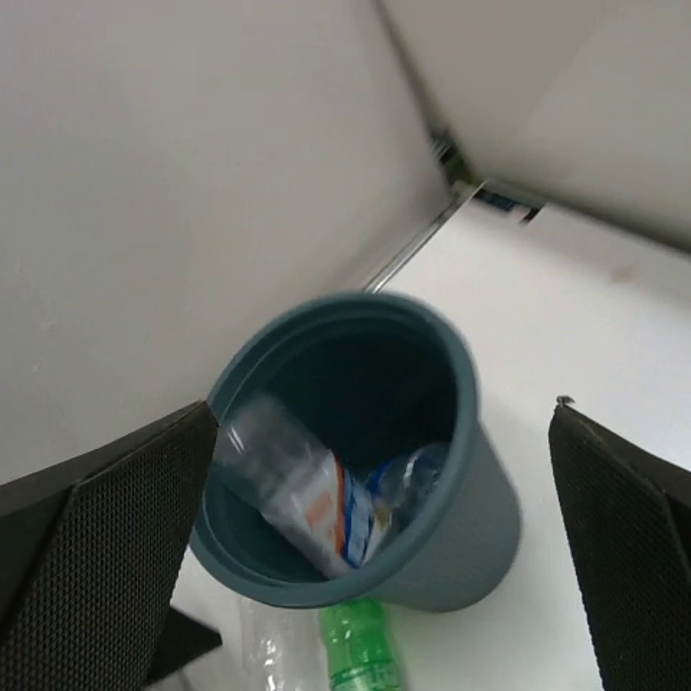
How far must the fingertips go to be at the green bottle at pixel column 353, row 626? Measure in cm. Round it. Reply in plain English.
The distance separating the green bottle at pixel column 353, row 626 from the fingertips is 42cm.
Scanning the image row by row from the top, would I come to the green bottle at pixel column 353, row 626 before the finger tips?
No.
